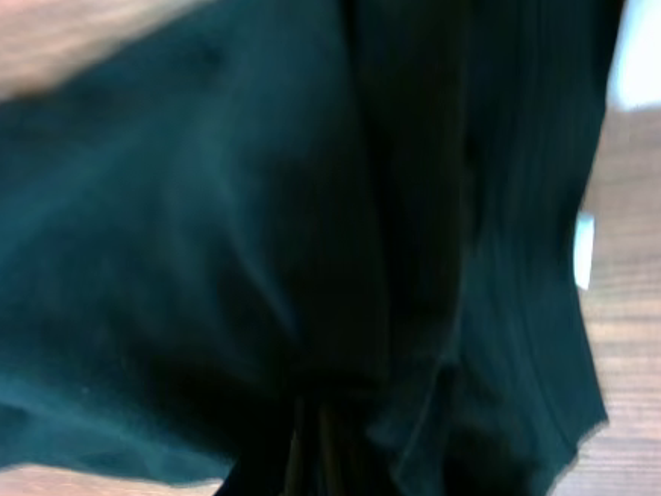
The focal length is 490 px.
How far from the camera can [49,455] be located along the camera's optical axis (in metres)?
0.286

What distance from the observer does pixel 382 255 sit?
0.168 metres

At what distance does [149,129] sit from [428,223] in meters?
0.102

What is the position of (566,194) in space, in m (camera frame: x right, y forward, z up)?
(0.076, 0.161, 0.017)

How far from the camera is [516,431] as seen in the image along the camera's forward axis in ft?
0.705

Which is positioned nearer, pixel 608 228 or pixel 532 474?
pixel 608 228

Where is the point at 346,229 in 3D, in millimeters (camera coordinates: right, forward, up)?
(5, 166, 6)

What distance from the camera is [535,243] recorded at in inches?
6.72

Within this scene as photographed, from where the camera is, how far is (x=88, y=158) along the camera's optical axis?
17.9cm

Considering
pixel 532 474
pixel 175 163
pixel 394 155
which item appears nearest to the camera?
pixel 394 155

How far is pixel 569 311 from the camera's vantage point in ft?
0.605

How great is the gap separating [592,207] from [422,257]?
57mm

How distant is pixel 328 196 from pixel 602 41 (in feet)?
0.289

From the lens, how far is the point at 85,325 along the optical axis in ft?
0.723

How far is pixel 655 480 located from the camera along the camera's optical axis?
22.6 cm

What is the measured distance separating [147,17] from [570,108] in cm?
13.3

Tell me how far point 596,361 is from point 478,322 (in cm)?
5.3

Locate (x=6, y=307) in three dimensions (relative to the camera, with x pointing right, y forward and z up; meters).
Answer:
(-0.151, 0.222, -0.028)

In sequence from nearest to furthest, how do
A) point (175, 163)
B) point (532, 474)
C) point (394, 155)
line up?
point (394, 155) < point (175, 163) < point (532, 474)

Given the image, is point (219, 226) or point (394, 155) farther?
point (219, 226)

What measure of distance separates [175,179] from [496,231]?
0.116m

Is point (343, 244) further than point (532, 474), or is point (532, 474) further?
point (532, 474)

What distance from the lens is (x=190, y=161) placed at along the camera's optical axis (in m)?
0.173
